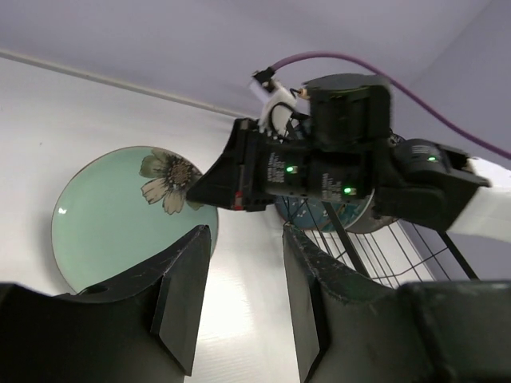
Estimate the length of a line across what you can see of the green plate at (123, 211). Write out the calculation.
Actual span ≈ 14.7 cm
Edges: (52, 233), (184, 196)
Span in the image = √((184 - 52)² + (233 - 196)²) = 137 px
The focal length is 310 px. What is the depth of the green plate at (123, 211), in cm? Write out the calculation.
Depth = focal length · actual span / span in the image = 310 · 14.7 / 137 = 33.3 cm
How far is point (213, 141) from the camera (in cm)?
67.4
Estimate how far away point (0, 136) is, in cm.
42.5
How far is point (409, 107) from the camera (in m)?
0.924
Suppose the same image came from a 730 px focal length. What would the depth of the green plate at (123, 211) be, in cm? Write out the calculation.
Depth = focal length · actual span / span in the image = 730 · 14.7 / 137 = 78.3 cm
